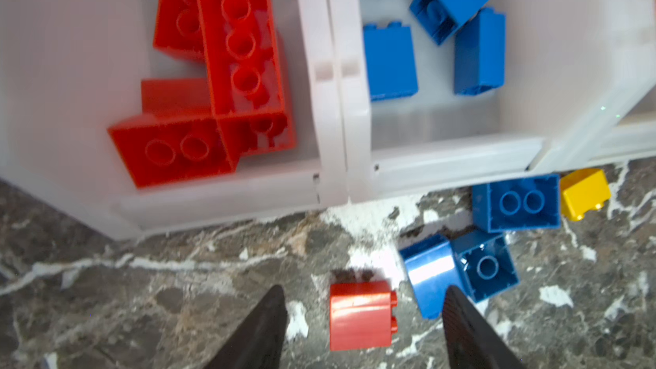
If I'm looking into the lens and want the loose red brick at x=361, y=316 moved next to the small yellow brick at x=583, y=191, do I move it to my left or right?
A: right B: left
B
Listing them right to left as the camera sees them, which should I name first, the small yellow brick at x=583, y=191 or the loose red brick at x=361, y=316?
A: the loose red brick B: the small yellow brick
B
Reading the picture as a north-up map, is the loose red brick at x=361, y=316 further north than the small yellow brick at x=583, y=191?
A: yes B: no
B
